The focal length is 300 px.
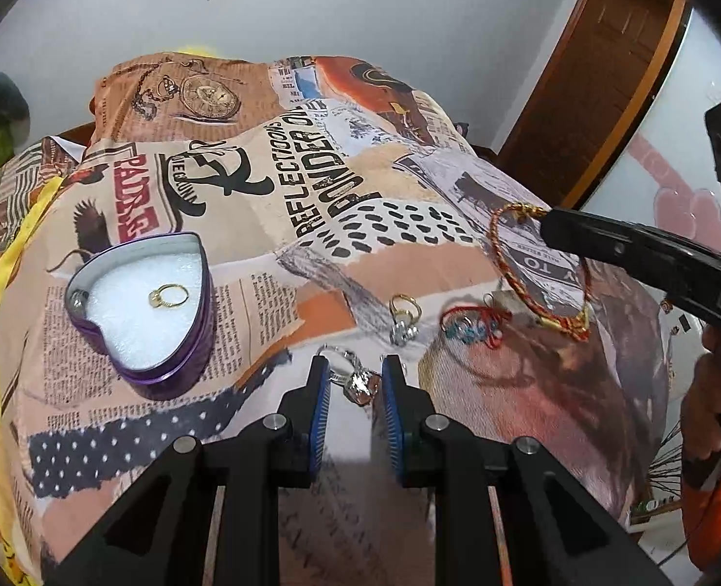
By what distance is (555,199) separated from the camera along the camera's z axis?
5.178 feet

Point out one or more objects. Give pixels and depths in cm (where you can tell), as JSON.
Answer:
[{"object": "purple heart-shaped tin", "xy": [172, 366], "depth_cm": 12.0}, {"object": "silver ring", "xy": [357, 381]}, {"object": "wooden door", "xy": [600, 99]}, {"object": "gold ring", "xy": [168, 297]}]

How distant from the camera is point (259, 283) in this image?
195 millimetres

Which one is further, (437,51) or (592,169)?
(437,51)

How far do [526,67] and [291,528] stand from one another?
243.6 centimetres

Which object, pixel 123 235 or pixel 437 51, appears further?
pixel 437 51

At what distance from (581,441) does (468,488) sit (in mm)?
106

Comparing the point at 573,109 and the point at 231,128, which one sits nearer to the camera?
the point at 231,128

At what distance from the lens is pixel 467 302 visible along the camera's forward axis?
0.582 ft

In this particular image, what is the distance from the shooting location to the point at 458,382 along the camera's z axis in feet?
0.45

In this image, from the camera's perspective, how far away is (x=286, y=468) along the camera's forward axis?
66 millimetres

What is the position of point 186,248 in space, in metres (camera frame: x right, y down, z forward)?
(-0.112, -0.028, 0.168)

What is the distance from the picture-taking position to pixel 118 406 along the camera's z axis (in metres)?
0.12

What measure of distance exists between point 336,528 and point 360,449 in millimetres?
35

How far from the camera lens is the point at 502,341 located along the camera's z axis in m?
0.16

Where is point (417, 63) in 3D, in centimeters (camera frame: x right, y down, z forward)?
(32.0, -126.7, 126.9)

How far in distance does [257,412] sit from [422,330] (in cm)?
9.3

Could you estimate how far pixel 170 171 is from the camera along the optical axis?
0.23 metres
